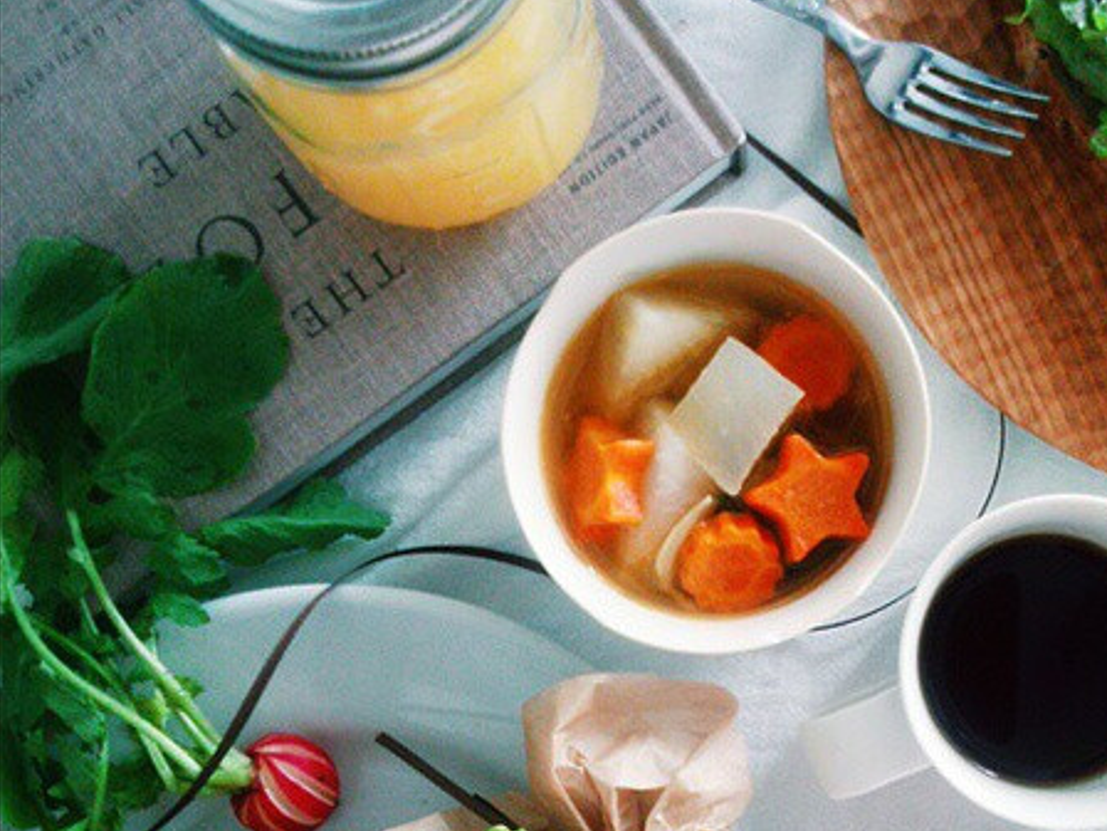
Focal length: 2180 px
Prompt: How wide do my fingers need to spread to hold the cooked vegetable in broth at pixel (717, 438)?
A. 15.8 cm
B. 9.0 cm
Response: B

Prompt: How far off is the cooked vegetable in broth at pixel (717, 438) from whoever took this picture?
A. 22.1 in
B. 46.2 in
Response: A

